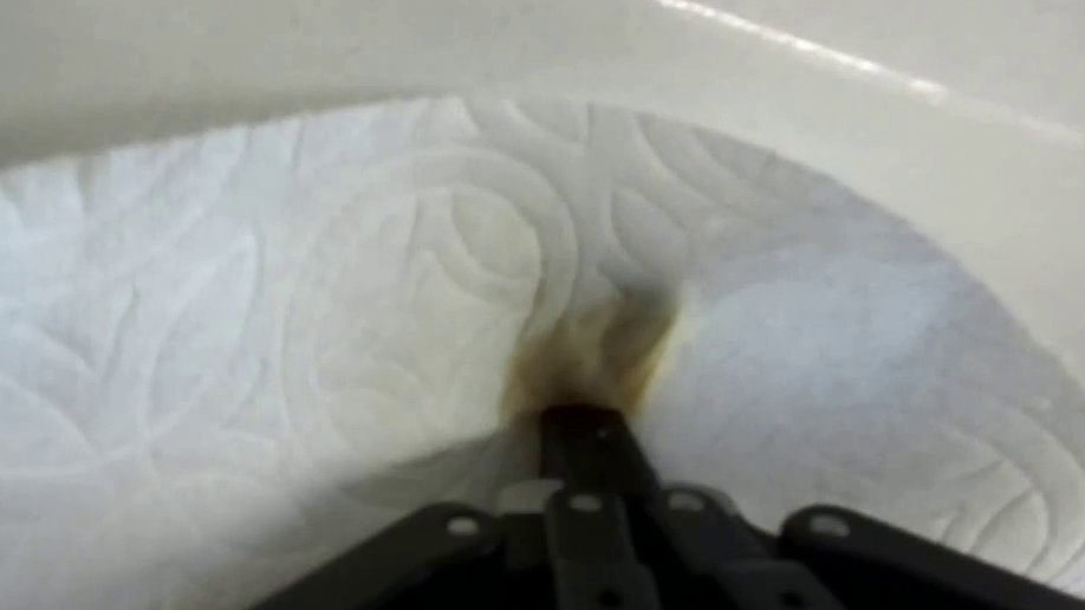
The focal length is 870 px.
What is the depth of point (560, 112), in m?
0.129
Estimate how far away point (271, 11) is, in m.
0.115
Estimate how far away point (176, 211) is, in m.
0.126
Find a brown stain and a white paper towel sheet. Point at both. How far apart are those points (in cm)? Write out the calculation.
Brown stain: at (591, 359), depth ~ 15.1 cm
White paper towel sheet: at (156, 345), depth ~ 13.4 cm
Gap across the image ~ 7.1 cm
Depth gap = 15.1 - 13.4 = 1.7 cm
Straight-line distance = sqrt(gap across the image**2 + depth gap**2) = sqrt(7.1**2 + 1.7**2) = 7.3 cm
